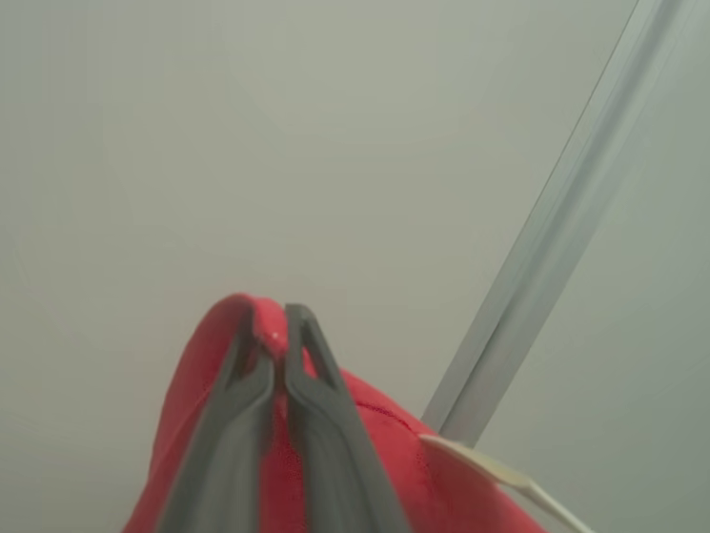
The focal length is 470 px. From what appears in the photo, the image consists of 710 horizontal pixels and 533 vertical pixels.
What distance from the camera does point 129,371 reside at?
32.5 centimetres

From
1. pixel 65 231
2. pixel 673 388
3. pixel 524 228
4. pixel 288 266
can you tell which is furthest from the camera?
pixel 673 388

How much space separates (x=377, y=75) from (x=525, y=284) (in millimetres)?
235

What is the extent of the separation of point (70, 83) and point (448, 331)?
35.2 centimetres

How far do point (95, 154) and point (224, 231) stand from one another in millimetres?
102

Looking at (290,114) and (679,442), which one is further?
(679,442)

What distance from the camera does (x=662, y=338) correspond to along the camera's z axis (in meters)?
0.522

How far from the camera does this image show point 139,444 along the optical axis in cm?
33.8

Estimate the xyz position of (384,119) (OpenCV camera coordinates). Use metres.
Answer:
(0.022, -0.113, 0.366)

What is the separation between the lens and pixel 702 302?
1.726 feet

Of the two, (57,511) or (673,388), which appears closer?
(57,511)

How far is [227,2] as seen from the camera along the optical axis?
11.88 inches

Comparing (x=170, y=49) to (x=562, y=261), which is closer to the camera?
(x=170, y=49)

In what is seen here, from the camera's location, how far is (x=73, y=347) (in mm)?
307

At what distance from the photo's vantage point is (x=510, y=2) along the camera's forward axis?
14.94 inches

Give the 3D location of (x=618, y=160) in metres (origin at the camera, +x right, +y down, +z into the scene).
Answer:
(0.237, -0.096, 0.456)

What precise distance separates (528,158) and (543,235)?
2.89 inches

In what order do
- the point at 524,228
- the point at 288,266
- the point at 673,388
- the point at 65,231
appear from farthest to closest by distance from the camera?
1. the point at 673,388
2. the point at 524,228
3. the point at 288,266
4. the point at 65,231

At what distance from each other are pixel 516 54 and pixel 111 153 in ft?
1.059

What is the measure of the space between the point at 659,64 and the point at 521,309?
25.1 cm

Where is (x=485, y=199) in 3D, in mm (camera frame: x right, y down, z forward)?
(109, -57, 417)

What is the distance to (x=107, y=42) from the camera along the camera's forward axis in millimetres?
277

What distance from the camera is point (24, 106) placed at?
0.868 ft
